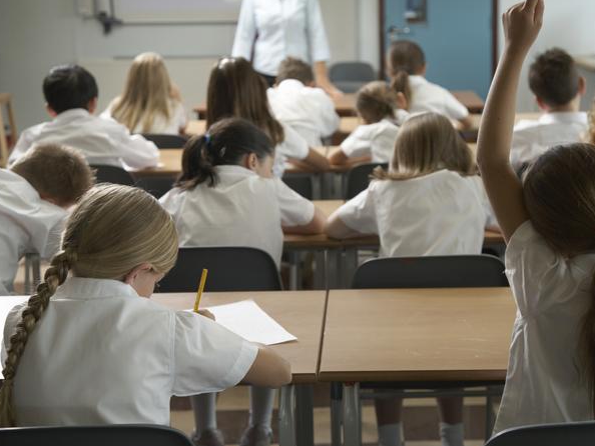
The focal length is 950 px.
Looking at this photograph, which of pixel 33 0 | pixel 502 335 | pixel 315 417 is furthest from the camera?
pixel 33 0

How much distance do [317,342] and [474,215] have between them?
103 centimetres

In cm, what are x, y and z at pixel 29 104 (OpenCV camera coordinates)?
(-251, -111, 888)

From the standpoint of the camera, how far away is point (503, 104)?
1.78 m

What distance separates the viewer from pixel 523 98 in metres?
8.95

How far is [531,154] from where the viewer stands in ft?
13.6

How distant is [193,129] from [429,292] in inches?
126

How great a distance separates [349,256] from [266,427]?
2.54ft

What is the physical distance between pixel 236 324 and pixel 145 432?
0.72 meters

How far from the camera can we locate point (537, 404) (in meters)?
1.75

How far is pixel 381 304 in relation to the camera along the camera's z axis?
2.29 meters

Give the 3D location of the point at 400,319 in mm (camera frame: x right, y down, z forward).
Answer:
(236, 222, 2174)

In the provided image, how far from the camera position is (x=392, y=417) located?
8.86ft

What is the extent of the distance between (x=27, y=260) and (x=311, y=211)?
3.43 feet

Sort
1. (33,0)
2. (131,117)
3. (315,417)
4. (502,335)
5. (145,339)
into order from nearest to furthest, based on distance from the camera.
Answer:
(145,339) → (502,335) → (315,417) → (131,117) → (33,0)

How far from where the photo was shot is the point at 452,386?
2.51 metres

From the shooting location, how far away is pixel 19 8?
28.7 feet

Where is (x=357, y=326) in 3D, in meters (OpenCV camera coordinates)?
(0.13, 0.23, 2.13)

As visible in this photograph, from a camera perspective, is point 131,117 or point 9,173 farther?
point 131,117

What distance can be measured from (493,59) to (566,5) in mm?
818

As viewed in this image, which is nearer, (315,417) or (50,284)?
(50,284)

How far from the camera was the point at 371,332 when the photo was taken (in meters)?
2.09

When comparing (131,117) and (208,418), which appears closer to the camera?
(208,418)
